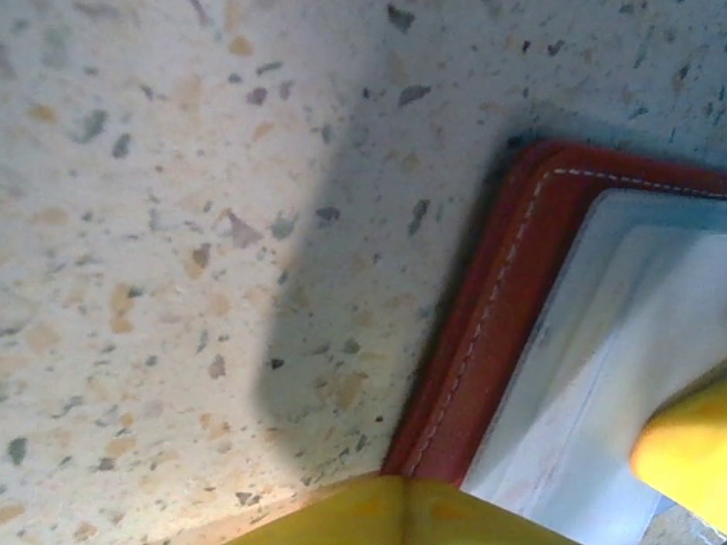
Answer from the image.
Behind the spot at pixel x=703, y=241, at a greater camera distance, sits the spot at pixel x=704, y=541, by 19.2 cm.
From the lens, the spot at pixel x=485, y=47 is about 6.2 cm away.
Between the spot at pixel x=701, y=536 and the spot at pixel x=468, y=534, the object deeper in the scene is the spot at pixel x=701, y=536.
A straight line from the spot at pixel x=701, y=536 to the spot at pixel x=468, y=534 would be 28.5 cm long.
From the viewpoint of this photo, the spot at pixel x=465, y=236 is 7.5 cm away.
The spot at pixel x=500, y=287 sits 7.9 cm from the camera.
